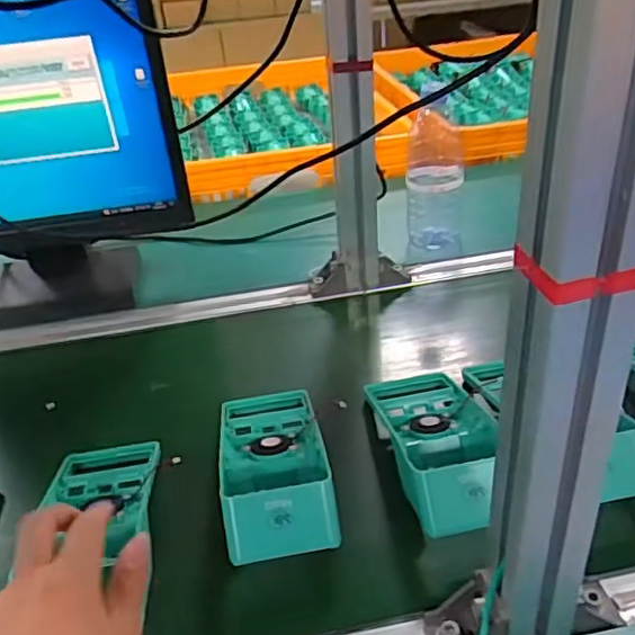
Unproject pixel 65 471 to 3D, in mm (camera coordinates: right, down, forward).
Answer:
(-210, 128, 554)

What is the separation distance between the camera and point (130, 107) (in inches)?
28.62

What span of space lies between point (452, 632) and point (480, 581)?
0.036 m

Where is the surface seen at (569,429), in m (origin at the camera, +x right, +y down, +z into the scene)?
(0.115, 0.051, 0.304)

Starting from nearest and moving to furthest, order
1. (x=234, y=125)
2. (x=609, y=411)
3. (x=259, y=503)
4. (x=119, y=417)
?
(x=609, y=411), (x=259, y=503), (x=119, y=417), (x=234, y=125)

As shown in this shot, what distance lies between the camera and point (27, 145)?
0.746 m

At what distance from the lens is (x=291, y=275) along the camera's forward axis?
2.711 ft

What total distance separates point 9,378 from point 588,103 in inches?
29.77

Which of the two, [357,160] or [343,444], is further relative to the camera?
[357,160]

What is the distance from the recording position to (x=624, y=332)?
10.83 inches

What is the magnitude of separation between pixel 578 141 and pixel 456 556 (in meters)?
0.322

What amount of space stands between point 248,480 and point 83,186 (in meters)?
0.432

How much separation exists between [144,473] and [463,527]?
0.829 ft

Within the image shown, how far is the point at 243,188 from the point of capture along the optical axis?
3.449 feet

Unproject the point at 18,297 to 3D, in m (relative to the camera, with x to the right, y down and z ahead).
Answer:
(-0.370, -0.024, 0.824)

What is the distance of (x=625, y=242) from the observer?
252mm

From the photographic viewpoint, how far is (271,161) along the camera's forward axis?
3.374 ft

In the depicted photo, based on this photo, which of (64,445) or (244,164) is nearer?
(64,445)

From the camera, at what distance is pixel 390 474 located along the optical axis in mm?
543

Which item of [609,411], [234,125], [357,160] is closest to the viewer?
[609,411]

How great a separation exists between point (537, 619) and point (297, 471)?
211 millimetres

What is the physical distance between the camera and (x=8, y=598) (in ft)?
1.172

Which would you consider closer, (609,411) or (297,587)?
(609,411)
